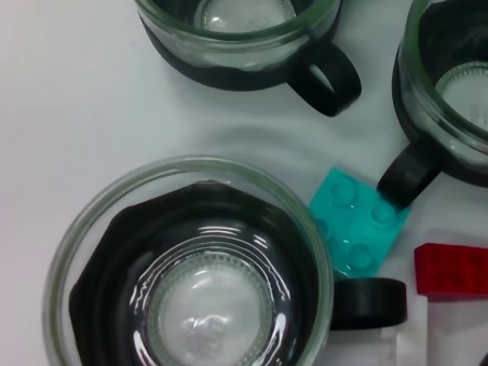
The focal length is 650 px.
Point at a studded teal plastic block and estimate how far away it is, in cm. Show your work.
Position in the image: (360, 226)
Opposite edges: (309, 205), (389, 249)
Span in pixels = sqrt((389 - 309)**2 + (249 - 205)**2) = 91 px
True span ~ 3.1 cm
Depth = focal length * true span / span in pixels = 650 * 3.1 / 91 = 22.1 cm
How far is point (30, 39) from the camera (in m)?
0.256
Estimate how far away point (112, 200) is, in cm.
18.8
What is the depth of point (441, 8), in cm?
23.4
